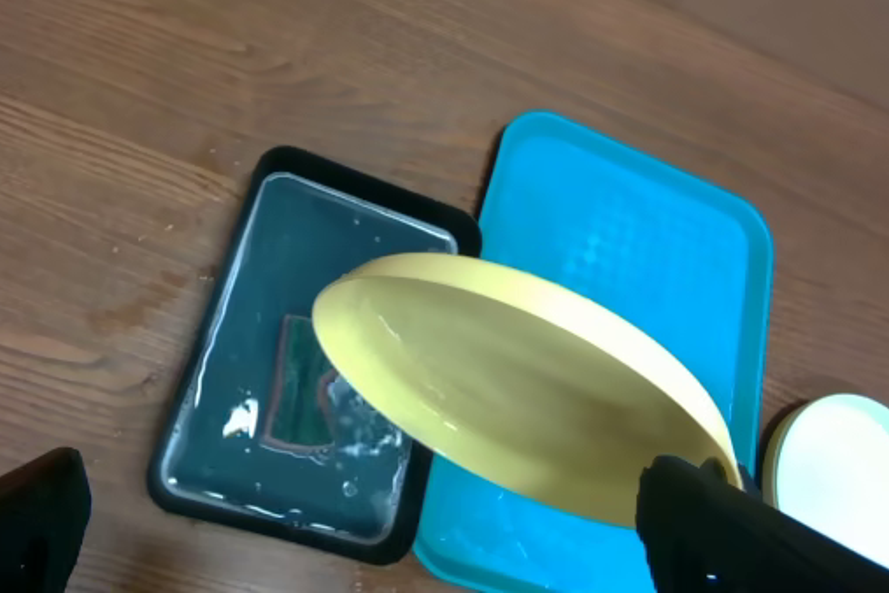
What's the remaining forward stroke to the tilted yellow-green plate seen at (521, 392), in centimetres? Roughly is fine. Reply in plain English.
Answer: Around 14 cm to go.
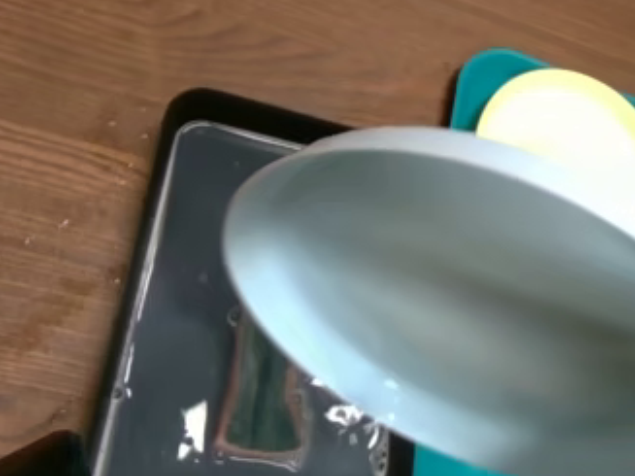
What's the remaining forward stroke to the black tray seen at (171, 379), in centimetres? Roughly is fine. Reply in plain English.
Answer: Around 23 cm to go.
